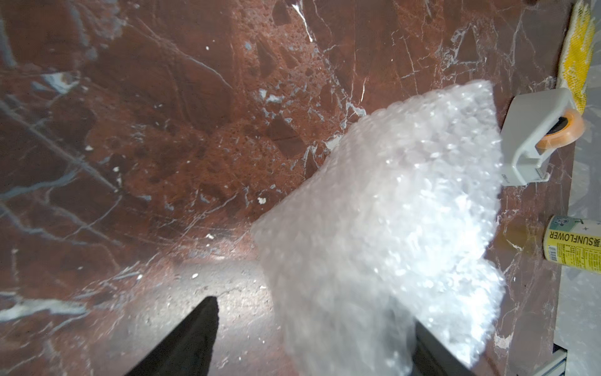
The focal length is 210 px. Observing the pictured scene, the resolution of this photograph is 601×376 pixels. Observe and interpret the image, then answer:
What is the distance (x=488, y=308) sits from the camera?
109 millimetres

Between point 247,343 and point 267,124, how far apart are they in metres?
0.154

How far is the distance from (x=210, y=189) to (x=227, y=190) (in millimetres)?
11

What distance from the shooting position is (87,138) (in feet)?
0.374

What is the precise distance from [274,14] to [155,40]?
0.082m

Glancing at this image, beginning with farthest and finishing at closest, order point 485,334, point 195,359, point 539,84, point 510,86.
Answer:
point 539,84 > point 510,86 > point 485,334 > point 195,359

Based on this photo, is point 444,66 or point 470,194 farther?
point 444,66

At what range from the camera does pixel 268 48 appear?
0.499 feet

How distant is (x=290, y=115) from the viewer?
0.162 meters

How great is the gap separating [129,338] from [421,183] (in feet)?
0.593

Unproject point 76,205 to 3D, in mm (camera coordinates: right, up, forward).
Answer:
(-121, -10, 114)

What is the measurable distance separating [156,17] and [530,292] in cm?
60.7

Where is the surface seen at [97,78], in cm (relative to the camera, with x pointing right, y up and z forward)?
(-11.0, 5.5, 11.4)

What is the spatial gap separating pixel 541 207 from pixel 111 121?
588 millimetres

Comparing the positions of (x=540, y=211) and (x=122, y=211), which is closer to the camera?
(x=122, y=211)

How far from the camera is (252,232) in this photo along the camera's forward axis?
0.152 metres

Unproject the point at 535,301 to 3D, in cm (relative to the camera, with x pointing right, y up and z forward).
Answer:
(42.7, -19.4, 37.8)

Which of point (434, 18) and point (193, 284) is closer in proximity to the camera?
point (193, 284)

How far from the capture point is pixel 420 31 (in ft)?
0.708

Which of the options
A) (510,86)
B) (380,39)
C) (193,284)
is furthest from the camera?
(510,86)

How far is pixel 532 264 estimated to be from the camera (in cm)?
36.4

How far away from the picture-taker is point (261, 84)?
152 millimetres

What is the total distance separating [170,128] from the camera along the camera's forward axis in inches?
5.11
